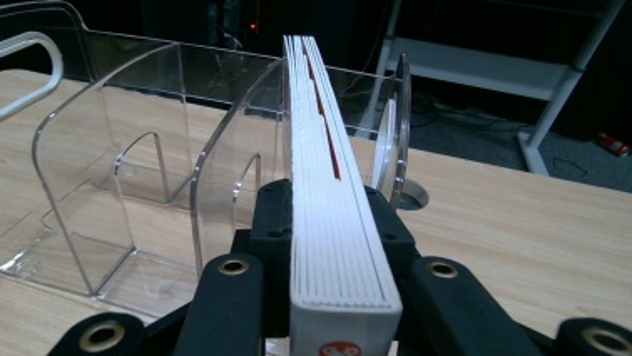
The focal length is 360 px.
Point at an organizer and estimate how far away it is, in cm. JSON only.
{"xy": [111, 149], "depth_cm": 21.8}
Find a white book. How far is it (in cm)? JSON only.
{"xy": [345, 300], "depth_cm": 6.3}
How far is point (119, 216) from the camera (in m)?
0.24
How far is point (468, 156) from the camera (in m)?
1.57
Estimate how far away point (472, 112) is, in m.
1.89
